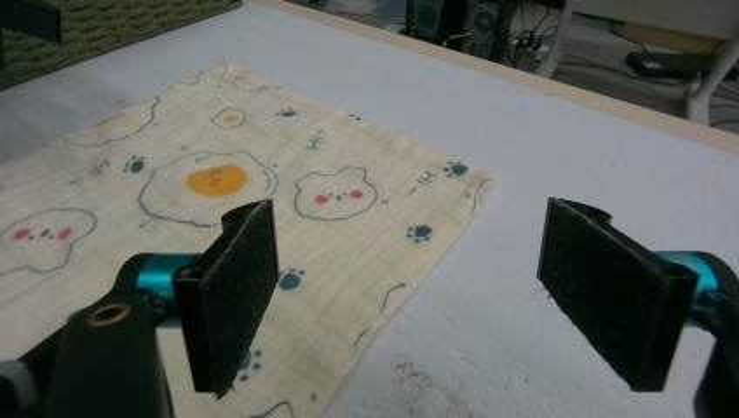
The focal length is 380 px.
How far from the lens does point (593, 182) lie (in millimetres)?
261

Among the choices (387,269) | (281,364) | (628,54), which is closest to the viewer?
(281,364)

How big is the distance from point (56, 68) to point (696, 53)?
242.5cm

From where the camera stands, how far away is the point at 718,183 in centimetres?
26.2

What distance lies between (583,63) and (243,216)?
7.051 feet

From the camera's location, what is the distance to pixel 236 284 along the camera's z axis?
80 millimetres

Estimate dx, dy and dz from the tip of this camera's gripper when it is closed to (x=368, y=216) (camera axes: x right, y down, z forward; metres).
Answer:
(-0.009, -0.001, 0.123)

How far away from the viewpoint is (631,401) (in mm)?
162

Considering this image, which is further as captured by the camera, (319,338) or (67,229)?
(67,229)

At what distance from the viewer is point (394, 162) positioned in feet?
0.895

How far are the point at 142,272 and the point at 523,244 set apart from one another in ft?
0.656

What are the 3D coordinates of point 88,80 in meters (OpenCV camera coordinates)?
(-0.265, -0.120, 0.354)

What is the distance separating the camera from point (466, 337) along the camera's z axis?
0.595 feet

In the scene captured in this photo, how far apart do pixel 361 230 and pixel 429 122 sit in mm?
128

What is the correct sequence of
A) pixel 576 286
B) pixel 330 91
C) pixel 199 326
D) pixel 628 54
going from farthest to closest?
pixel 628 54
pixel 330 91
pixel 576 286
pixel 199 326

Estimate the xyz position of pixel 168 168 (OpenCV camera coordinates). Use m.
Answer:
(-0.142, -0.029, 0.266)

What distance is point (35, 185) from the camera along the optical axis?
25.2 cm

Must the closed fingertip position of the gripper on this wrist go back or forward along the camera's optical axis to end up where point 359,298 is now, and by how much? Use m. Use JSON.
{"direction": "forward", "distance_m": 0.083}

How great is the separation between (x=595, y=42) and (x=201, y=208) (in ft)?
7.738

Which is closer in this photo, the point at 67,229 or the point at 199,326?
the point at 199,326

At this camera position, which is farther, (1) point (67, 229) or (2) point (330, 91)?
(2) point (330, 91)

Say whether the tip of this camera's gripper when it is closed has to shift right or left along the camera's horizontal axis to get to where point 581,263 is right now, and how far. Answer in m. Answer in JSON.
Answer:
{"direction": "right", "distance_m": 0.041}

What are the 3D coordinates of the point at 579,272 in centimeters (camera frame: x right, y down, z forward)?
(4.9, 1.5, 8.8)

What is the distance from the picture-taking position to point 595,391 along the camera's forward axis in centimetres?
16.4

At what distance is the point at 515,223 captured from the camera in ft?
0.765

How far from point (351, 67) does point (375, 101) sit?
0.231ft

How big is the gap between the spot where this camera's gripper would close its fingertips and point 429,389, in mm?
91
